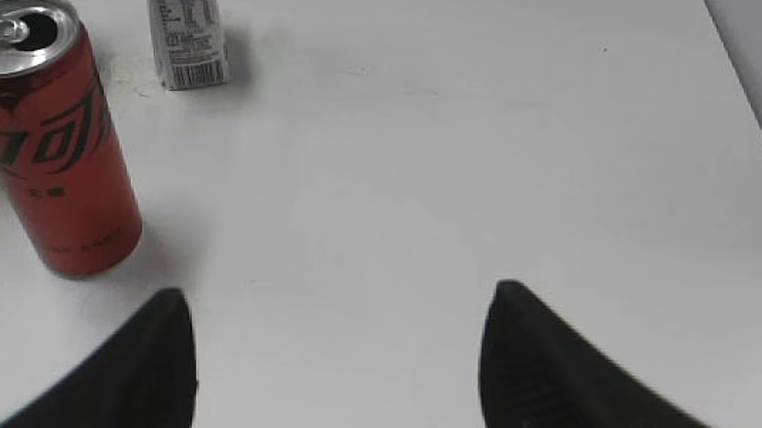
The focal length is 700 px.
- Is the carton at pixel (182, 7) sitting left or right of the fingertips? Format: JSON
- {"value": "left"}
- How far should the end effector advance along its axis to be level with the carton, in centimetres? Format: JSON
- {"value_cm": 32.1}
- What advance is still needed to bring the fingertips level with the can, in centimetres? Format: JSON
- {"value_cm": 17.6}
- The can is on the left or the right of the end effector? Format: JSON
- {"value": "left"}
- In the gripper's frame, where vertically is the carton compared with the gripper's line of pointing, in centimetres? Format: JSON Use signs: + is down.
- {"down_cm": -0.5}
